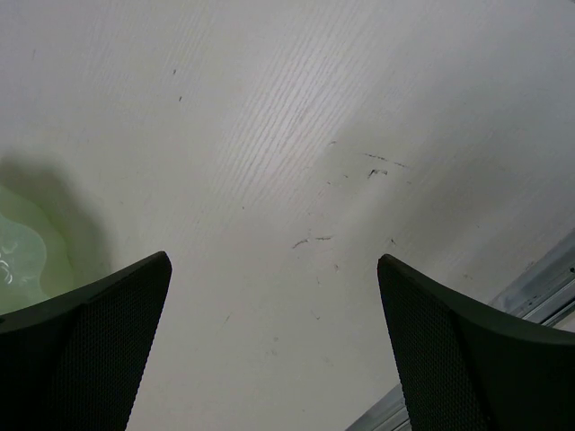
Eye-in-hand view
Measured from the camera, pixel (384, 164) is 26 cm away.
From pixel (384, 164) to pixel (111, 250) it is 29 cm.
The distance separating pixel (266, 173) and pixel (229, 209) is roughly 5 cm.
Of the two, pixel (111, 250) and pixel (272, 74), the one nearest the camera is pixel (272, 74).
